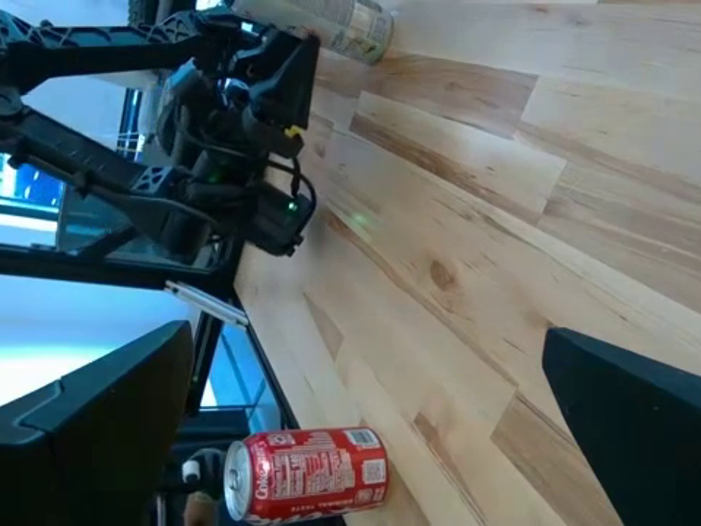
How far left/right, up/down and in/out from the fingertips is the red can?
32 millimeters left; 212 millimeters down; 174 millimeters forward.
